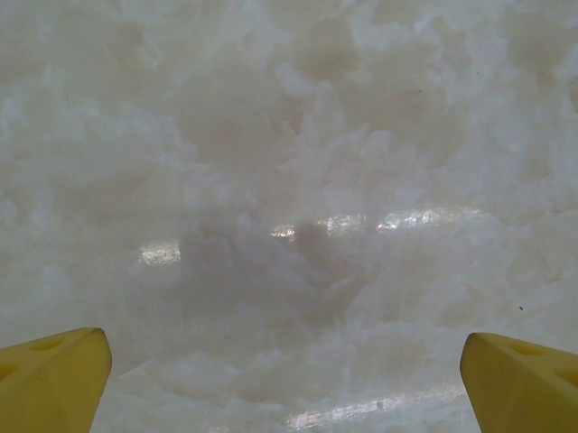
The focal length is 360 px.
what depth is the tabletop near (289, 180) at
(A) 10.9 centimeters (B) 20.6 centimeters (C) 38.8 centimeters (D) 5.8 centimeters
(B) 20.6 centimeters
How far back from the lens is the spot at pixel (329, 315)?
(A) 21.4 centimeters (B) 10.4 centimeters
(A) 21.4 centimeters
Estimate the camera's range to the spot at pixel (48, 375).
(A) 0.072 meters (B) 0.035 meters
(A) 0.072 meters
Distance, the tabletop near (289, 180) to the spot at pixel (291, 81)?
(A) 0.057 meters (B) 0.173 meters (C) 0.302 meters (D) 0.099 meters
(A) 0.057 meters
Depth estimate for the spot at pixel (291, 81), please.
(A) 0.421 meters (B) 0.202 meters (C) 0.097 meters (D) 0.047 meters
(B) 0.202 meters
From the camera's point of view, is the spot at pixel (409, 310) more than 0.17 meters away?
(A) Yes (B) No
(A) Yes
